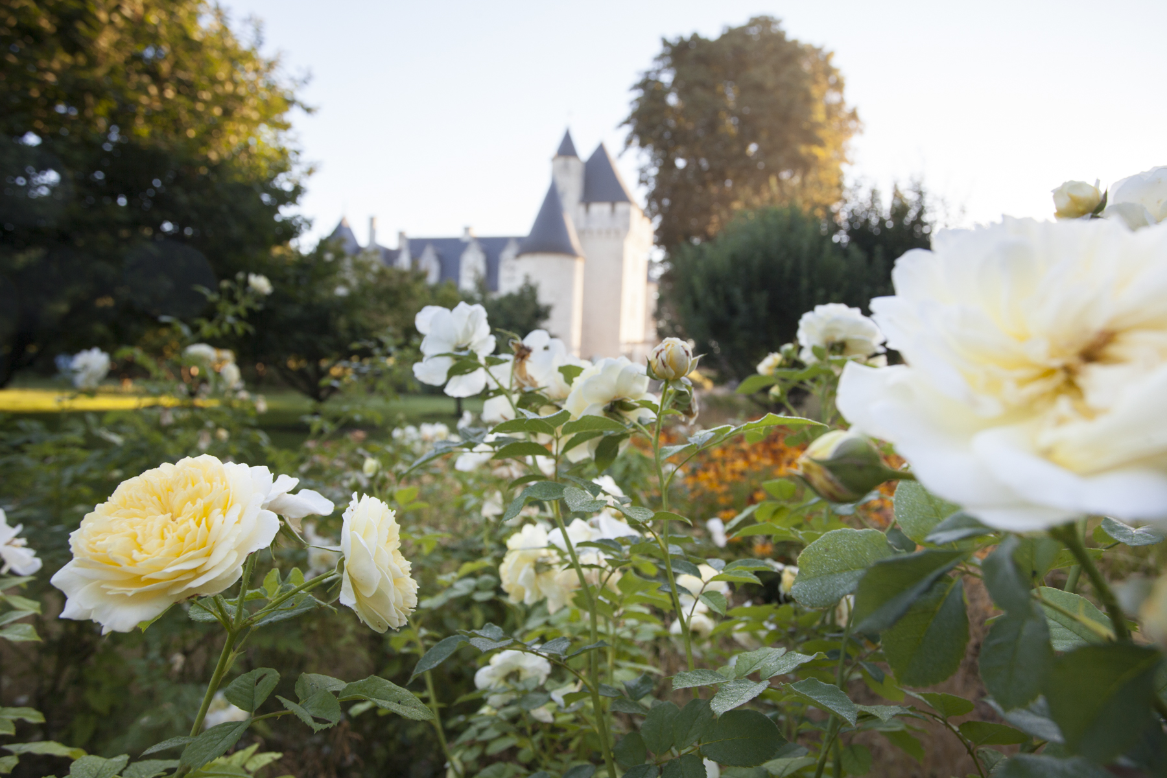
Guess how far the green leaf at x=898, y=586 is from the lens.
I'd say 24.7 centimetres.
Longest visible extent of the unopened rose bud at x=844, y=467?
Roughly 3.6 centimetres.
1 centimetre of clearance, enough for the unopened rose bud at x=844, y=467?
no
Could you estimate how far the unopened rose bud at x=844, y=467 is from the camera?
Its depth is about 24.2 centimetres.
